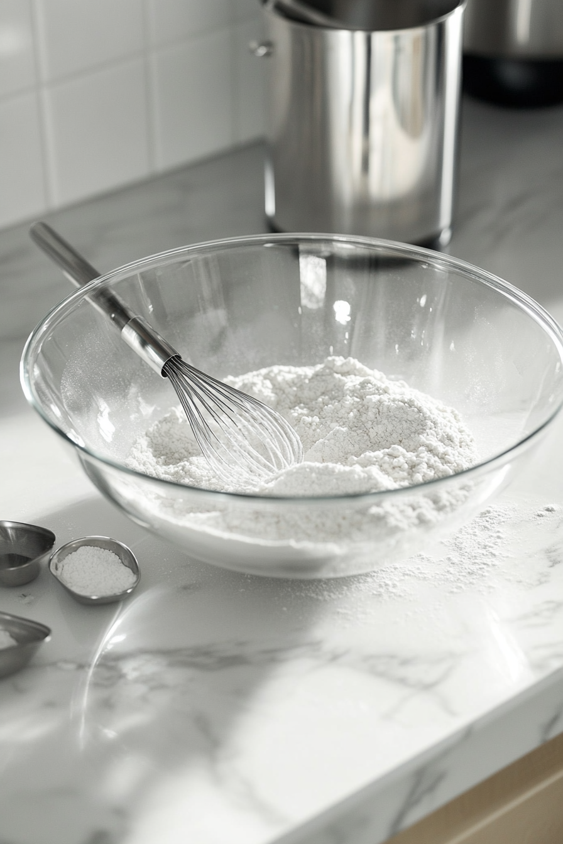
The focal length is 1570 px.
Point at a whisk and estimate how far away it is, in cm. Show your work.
Position in the image: (199, 394)
Endpoints: (32, 227), (278, 470)
Span in the image = √((278 - 32)² + (470 - 227)²) = 346 px
True span ≈ 20.6 cm
Distance from the camera = focal length · true span / span in the image = 1570 · 20.6 / 346 = 93.5 cm
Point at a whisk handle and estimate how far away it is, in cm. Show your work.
Position in the image: (103, 299)
Endpoints: (33, 225), (164, 377)
Span in the image = √((164 - 33)² + (377 - 225)²) = 201 px
True span ≈ 12.0 cm
Distance from the camera = focal length · true span / span in the image = 1570 · 12.0 / 201 = 93.7 cm
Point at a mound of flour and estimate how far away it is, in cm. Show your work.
Position in the image: (329, 433)
Endpoints: (134, 443), (466, 428)
Span in the image = √((466 - 134)² + (443 - 428)²) = 332 px
True span ≈ 19.3 cm
Distance from the camera = focal length · true span / span in the image = 1570 · 19.3 / 332 = 91.3 cm
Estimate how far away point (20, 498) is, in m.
0.951
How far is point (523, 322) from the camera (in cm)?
94.8
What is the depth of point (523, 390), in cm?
93.9
